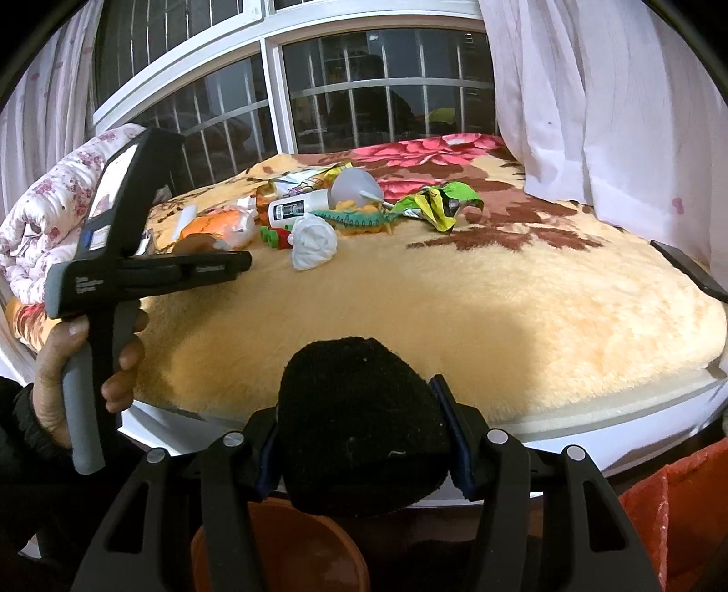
between point (532, 254) and point (536, 405) which is further from camera point (532, 254)
How far off is point (451, 421) from whoever took this picture (inches)? approx. 3.3 inches
How far from the camera would you say point (211, 329) is (inches)? approx. 6.6 inches
